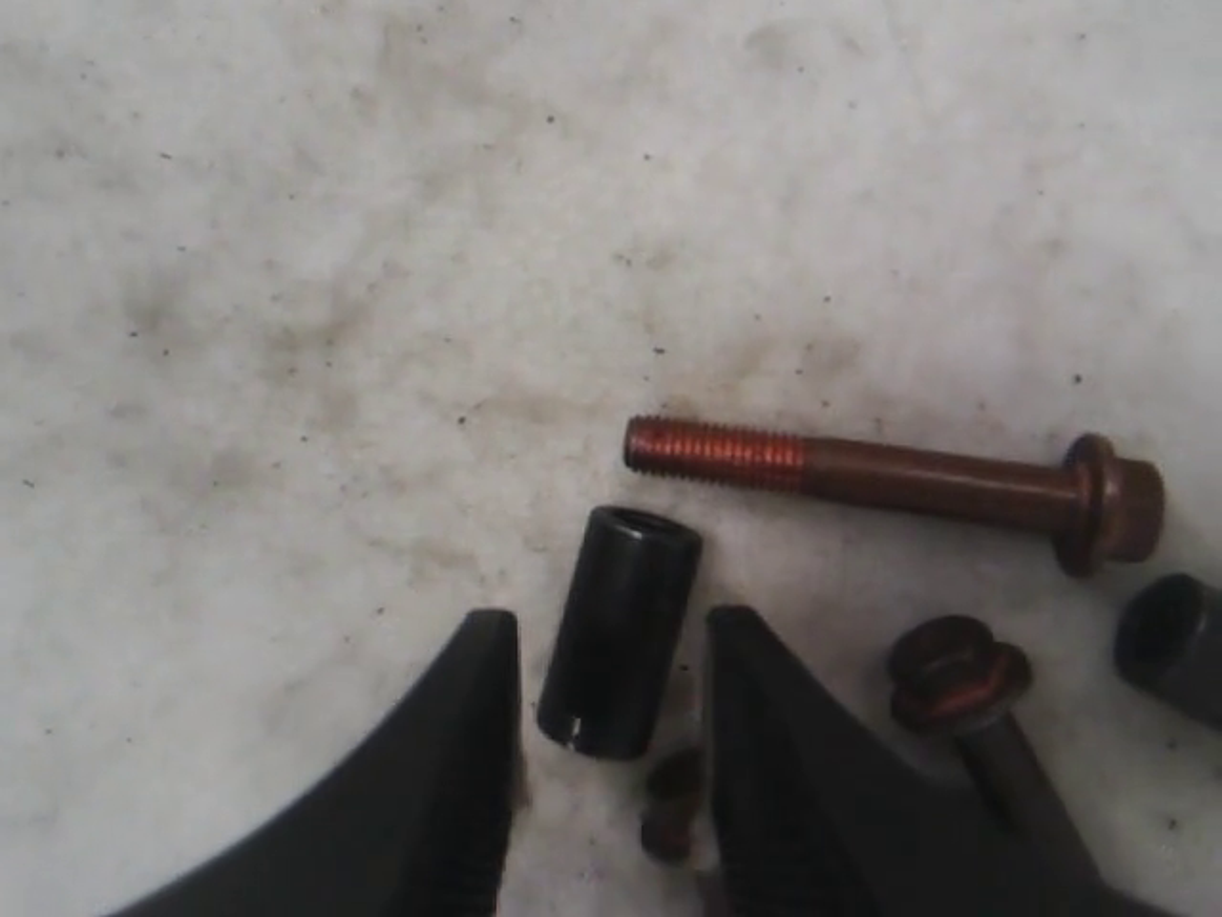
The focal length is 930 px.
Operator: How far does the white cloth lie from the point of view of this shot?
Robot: roughly 150 millimetres
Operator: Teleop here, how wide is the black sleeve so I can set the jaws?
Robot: roughly 17 millimetres
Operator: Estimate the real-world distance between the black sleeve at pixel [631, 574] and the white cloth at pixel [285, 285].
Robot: roughly 72 millimetres
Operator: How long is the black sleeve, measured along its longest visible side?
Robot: roughly 36 millimetres
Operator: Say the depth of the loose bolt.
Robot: roughly 134 millimetres
